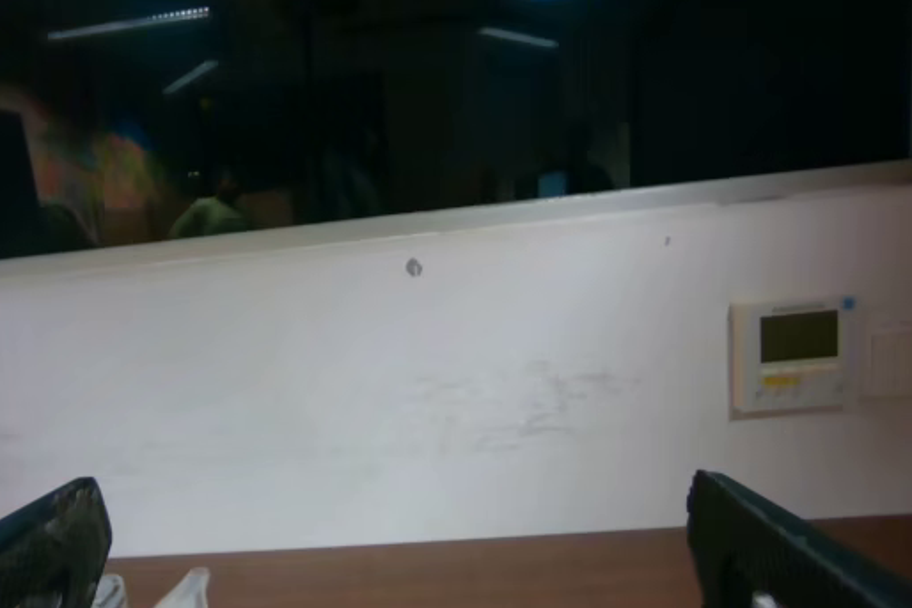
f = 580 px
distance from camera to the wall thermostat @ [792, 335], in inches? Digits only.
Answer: 24.2
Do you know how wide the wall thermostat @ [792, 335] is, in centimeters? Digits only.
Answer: 11.9
